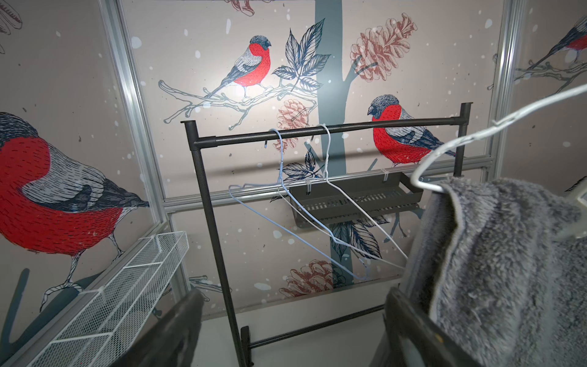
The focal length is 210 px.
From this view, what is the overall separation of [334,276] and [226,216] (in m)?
0.486

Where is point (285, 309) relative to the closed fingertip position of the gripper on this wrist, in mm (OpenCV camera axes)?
(-26, 386, 648)

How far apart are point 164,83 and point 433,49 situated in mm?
873

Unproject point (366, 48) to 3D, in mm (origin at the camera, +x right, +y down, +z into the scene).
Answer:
(244, -402, 678)

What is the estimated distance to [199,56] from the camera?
1.958 feet

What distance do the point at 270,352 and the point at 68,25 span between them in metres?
0.878

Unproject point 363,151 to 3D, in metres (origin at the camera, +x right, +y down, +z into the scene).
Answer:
(0.262, -0.095, 0.755)

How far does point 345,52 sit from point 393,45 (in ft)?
0.554

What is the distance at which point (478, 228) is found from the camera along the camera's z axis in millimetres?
129

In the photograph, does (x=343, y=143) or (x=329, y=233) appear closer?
(x=343, y=143)

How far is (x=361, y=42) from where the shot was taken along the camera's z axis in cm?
67.1

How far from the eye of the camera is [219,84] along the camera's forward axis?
2.044ft

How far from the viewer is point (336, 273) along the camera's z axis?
0.837 m

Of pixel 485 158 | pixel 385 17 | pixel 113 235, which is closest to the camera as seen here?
pixel 113 235

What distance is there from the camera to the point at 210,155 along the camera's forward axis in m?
0.662

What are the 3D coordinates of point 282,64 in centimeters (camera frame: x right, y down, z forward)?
(-2.9, -33.9, 64.7)

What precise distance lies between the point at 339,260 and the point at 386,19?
813 mm

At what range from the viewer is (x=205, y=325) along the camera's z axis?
0.714 meters

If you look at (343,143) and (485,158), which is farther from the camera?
(485,158)

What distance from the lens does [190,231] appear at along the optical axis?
2.292 feet

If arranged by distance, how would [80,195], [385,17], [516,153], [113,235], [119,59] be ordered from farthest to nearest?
[516,153] → [385,17] → [119,59] → [113,235] → [80,195]

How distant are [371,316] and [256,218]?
19.31 inches

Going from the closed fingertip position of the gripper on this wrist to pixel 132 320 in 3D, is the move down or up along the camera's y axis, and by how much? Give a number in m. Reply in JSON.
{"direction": "down", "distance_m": 0.181}

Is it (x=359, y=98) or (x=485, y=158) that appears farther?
(x=485, y=158)

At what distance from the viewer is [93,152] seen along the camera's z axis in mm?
440

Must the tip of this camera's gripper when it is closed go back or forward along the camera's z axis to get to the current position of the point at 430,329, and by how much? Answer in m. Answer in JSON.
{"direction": "back", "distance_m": 0.026}

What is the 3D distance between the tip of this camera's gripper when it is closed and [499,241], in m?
0.130
